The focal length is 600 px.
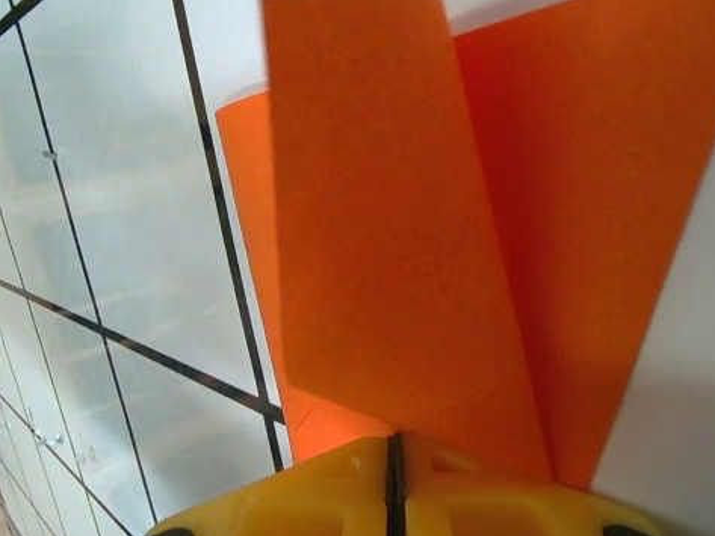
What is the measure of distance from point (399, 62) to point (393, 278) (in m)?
0.024

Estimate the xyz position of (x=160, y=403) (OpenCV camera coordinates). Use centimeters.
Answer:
(-5.7, 4.0, 17.8)

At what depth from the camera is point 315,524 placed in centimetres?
7.2

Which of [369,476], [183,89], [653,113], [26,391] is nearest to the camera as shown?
[653,113]

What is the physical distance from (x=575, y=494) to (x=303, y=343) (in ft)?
0.120

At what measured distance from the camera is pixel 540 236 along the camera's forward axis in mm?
66

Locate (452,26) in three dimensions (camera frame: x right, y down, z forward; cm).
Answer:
(1.1, -2.7, 6.6)

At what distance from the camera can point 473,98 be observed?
6.8cm

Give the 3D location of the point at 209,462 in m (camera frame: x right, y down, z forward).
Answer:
(-0.040, 0.052, 0.164)

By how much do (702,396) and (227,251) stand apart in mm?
89

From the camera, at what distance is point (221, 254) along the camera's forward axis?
123 mm

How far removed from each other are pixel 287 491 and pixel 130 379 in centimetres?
13.8

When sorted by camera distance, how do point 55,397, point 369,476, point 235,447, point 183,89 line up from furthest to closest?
point 55,397 → point 235,447 → point 183,89 → point 369,476

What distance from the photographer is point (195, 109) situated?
11.3 centimetres

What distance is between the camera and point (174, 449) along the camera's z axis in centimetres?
18.2

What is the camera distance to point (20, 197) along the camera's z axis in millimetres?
233

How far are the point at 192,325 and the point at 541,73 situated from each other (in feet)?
0.354

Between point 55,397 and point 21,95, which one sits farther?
point 55,397

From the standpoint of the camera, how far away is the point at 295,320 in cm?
7.4

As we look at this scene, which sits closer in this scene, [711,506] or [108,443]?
[711,506]

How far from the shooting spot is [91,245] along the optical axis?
185 millimetres

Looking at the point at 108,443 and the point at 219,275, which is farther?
the point at 108,443

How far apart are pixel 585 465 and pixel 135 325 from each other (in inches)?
5.48
